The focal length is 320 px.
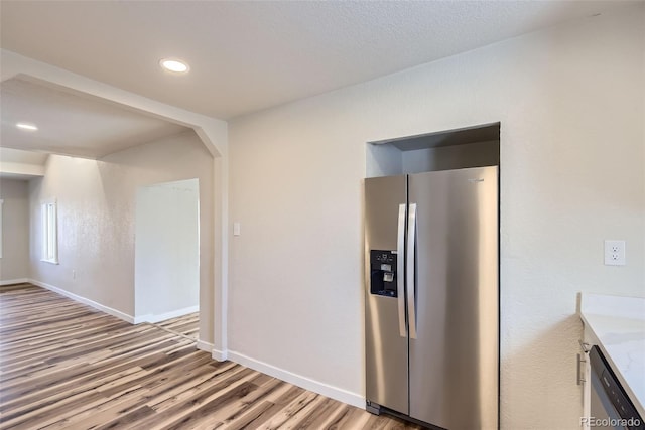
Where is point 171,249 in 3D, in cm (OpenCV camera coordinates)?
(-231, 52, 488)

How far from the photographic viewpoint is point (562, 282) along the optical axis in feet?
5.52

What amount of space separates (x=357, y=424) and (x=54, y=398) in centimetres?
242

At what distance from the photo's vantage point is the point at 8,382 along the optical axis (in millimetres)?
2834

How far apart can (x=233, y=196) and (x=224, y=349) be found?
1564 millimetres

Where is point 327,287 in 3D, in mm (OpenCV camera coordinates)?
(36, 579, 2539)

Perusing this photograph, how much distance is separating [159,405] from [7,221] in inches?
307

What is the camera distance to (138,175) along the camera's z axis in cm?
439

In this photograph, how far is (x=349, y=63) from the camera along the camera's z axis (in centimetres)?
209

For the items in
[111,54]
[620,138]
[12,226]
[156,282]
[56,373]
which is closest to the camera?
[620,138]

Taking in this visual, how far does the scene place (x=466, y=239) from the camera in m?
1.93

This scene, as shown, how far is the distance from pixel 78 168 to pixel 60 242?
5.19 feet

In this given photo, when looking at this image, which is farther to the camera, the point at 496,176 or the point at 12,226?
the point at 12,226

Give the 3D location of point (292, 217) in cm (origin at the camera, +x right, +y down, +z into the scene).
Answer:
(-26, 2, 275)

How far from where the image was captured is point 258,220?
300 cm

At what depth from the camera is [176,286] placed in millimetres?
4969

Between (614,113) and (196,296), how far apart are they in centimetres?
544

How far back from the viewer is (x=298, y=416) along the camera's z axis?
89.6 inches

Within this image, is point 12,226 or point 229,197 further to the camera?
point 12,226

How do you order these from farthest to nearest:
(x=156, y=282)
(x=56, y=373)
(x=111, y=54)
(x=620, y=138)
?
(x=156, y=282), (x=56, y=373), (x=111, y=54), (x=620, y=138)

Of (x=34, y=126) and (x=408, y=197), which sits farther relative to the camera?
(x=34, y=126)

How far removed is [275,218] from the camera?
2.86 metres

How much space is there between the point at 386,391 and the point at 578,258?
57.1 inches
